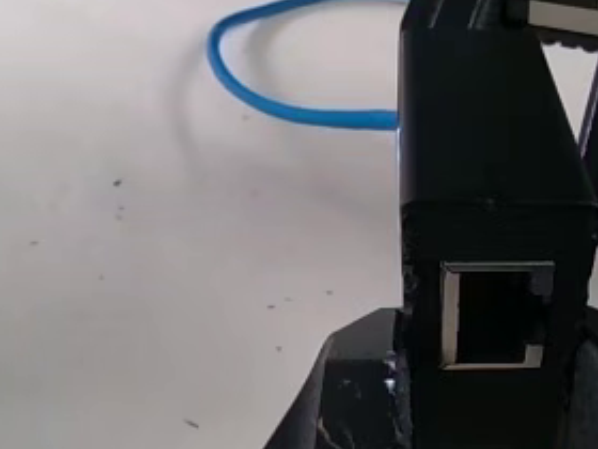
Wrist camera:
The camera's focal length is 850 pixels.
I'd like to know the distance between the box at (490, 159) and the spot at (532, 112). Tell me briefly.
Just about 1.2 cm.
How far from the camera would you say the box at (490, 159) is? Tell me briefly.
Somewhere near 8.8 cm.
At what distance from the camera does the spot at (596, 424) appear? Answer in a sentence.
Its depth is about 7.9 cm.
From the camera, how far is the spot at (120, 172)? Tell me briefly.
Depth: 27.2 cm.
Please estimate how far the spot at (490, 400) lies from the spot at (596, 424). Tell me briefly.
Best guess: 1.5 cm.
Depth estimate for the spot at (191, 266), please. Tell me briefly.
Around 24.9 cm.
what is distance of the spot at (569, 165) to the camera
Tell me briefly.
8.7 cm or so.
